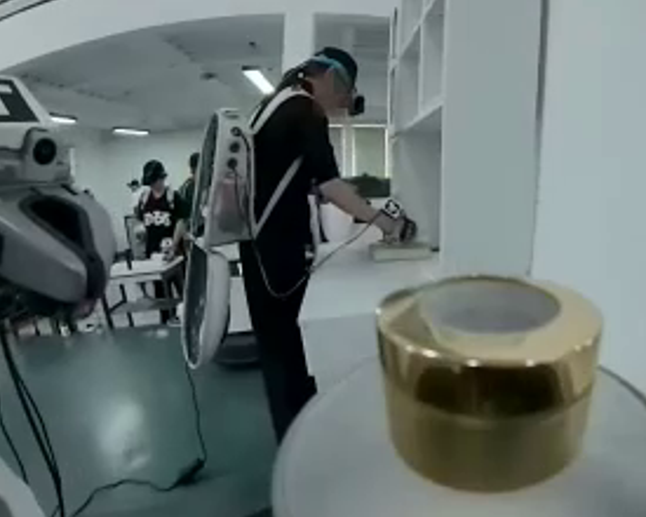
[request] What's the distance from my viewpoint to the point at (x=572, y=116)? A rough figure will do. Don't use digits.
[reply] Six hundred eighty-seven millimetres.
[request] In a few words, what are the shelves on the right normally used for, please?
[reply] Storing or displaying things
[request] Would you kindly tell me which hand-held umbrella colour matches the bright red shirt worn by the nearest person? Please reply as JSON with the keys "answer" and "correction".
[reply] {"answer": null, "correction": "The nearest person's shirt is black, not bright red, and no umbrella is visible in that person's hand."}
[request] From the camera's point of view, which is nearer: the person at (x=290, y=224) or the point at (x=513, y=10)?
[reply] The point at (x=513, y=10).
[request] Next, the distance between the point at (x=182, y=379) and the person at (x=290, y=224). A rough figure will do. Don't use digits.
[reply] One thousand six hundred fifty millimetres.
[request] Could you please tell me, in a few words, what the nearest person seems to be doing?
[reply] Handling an item at a shelf
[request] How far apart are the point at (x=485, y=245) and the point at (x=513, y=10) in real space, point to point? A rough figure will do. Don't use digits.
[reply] Six hundred sixty-one millimetres.
